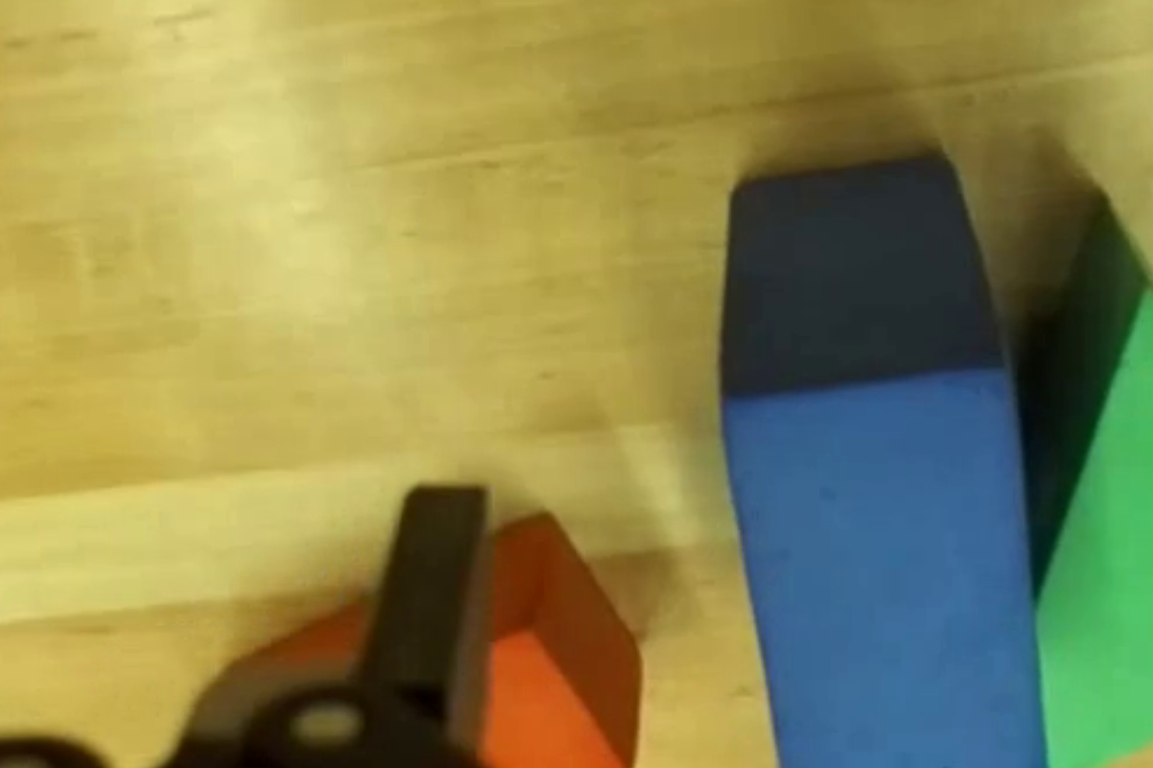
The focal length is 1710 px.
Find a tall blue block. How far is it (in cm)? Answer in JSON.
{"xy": [878, 475], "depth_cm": 21.7}
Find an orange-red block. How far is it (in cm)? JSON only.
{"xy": [565, 668], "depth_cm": 27.9}
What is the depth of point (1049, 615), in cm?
27.0
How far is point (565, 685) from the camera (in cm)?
27.9
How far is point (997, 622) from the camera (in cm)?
22.4
